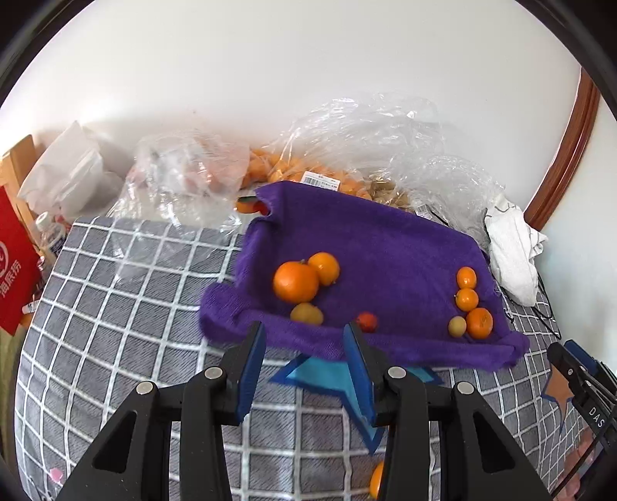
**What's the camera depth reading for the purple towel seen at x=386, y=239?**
322 millimeters

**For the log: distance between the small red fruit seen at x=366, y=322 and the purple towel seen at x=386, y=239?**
157 millimeters

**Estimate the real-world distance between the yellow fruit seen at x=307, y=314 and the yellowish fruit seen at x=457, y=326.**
178 millimeters

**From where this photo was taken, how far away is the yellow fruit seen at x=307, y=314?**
199 millimeters

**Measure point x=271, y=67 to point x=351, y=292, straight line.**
372 millimeters

